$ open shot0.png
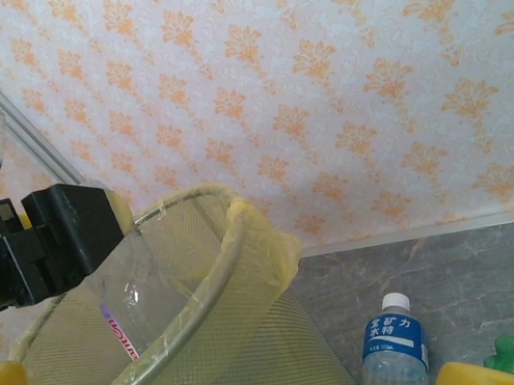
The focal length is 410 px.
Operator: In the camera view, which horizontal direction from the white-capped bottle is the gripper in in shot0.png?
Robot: left
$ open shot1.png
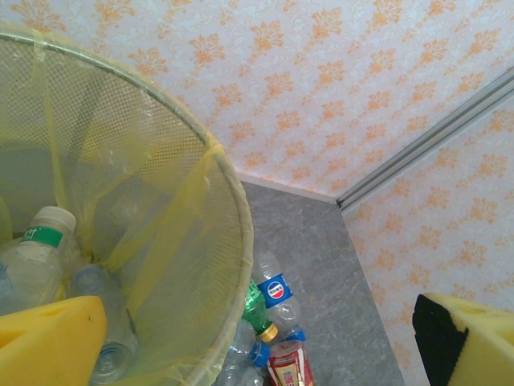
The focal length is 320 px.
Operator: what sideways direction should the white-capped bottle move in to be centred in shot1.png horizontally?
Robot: right
